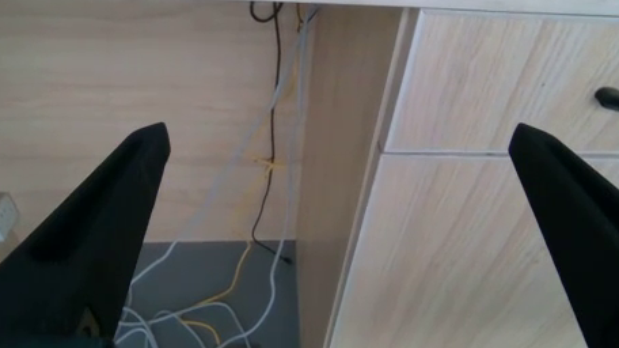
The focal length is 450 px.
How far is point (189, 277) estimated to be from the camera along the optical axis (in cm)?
118.6

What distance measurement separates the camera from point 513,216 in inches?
18.21

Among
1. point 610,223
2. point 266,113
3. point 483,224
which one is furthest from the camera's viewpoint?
point 266,113

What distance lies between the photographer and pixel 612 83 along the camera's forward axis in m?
0.35

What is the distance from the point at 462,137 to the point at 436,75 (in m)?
0.07

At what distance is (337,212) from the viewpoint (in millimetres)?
571

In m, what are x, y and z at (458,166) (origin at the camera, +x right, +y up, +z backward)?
(0.130, 0.007, -0.399)

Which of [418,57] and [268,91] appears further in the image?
[268,91]

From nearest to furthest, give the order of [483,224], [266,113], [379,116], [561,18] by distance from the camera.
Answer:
[561,18] < [379,116] < [483,224] < [266,113]

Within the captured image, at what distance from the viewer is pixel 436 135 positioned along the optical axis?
1.213 ft

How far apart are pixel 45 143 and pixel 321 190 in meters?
0.66

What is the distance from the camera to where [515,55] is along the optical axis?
31.9 cm

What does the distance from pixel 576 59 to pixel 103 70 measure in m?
0.81

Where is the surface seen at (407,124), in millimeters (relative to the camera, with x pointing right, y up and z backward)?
(77, 39, -358)

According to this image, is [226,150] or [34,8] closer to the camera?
[34,8]

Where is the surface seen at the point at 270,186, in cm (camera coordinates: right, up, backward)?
(-9.4, -3.0, -111.2)

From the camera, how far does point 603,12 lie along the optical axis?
300 mm

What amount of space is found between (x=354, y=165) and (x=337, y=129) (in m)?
0.12

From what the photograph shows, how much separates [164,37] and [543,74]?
0.69m

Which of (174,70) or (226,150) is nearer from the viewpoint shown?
(174,70)

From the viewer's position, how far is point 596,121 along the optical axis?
0.37 m

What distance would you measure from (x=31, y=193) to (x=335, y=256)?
87.2cm

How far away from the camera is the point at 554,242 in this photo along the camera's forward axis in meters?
0.11
